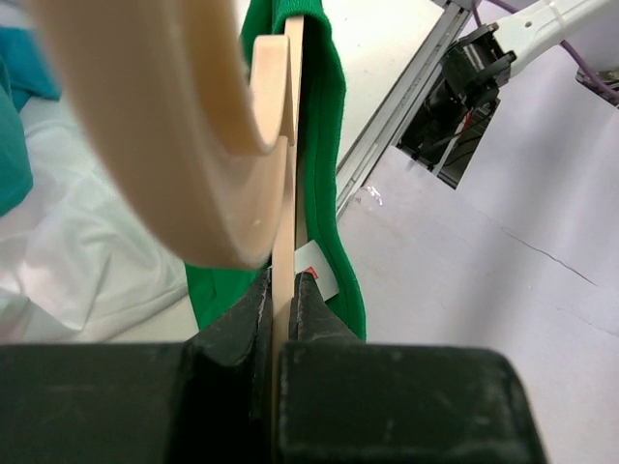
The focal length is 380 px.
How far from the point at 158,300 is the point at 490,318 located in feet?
1.498

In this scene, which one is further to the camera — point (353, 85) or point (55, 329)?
point (353, 85)

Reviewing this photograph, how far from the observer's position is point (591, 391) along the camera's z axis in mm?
544

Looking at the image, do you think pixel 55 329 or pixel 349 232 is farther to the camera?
pixel 349 232

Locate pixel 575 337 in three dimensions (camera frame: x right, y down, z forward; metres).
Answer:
(0.411, 0.154, 0.563)

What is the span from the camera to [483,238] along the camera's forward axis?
57.8 cm

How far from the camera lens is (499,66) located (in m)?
0.473

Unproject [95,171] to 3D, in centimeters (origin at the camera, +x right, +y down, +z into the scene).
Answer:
(-26.0, -8.1, 47.4)

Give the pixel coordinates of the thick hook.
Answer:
(164, 126)

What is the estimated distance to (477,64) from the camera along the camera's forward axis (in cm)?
48.2

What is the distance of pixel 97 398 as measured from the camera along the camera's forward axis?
0.032 metres

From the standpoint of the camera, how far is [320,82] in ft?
0.531

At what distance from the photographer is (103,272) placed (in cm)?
44.8

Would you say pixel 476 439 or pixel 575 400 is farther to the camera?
pixel 575 400

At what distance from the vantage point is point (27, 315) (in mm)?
369

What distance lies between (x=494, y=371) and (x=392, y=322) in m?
0.501

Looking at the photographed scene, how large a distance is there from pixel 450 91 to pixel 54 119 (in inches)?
21.58

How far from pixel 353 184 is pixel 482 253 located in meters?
0.222
